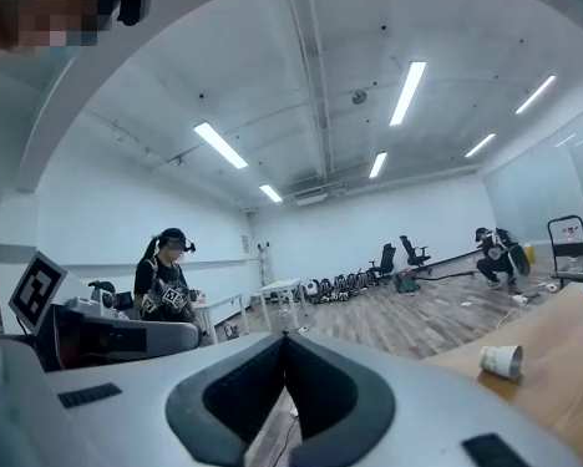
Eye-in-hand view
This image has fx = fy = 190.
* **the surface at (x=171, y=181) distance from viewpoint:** 3.3 m
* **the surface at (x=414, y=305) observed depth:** 2.6 m
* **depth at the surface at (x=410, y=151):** 5.0 m
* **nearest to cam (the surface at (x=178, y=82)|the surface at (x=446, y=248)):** the surface at (x=178, y=82)
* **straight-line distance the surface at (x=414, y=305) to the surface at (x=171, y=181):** 4.9 m
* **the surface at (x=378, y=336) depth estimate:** 2.0 m
